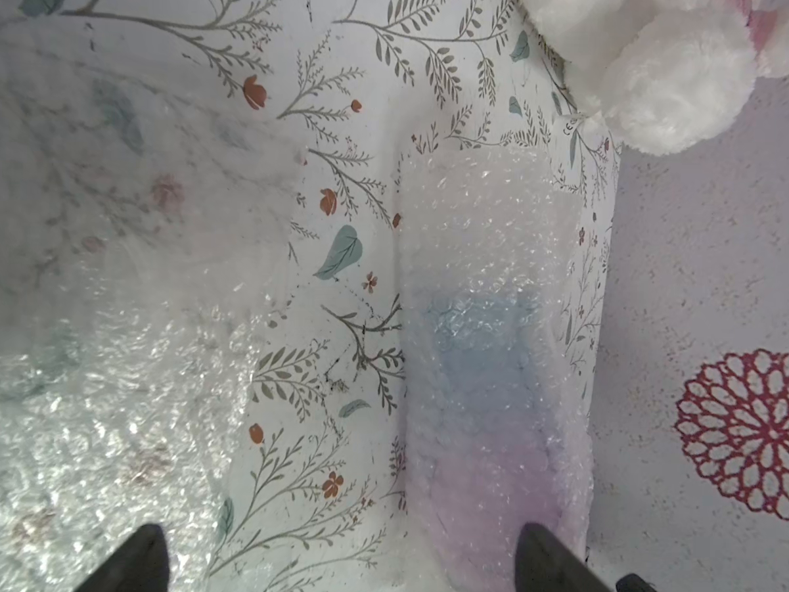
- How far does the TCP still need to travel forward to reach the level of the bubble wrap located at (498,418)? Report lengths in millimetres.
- 123 mm
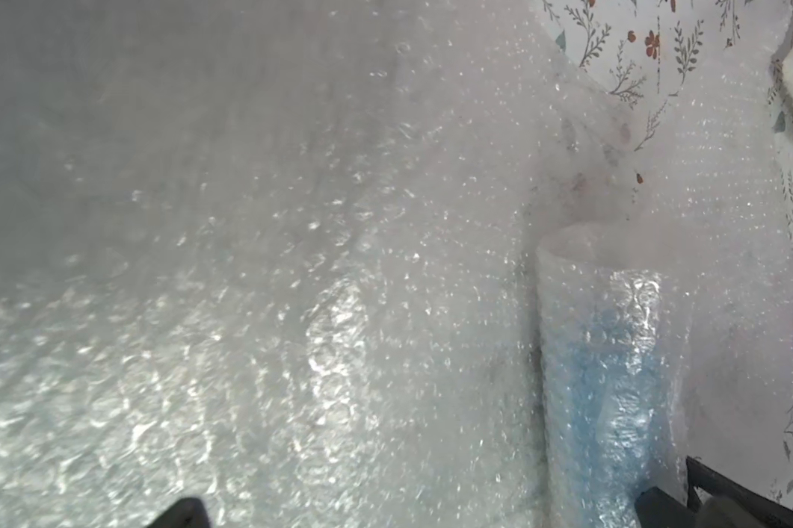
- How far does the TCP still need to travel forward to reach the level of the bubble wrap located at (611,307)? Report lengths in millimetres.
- 118 mm
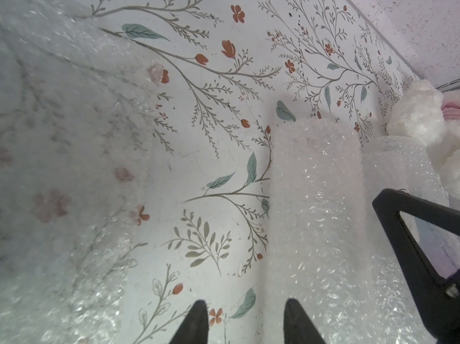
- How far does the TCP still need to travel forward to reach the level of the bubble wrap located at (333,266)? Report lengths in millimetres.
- 62 mm
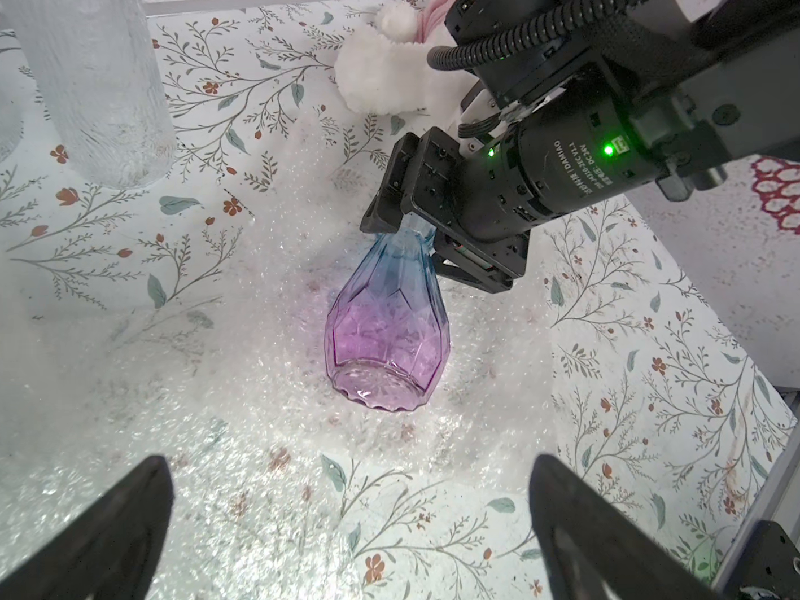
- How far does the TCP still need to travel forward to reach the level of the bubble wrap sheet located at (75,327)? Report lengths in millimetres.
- 156 mm
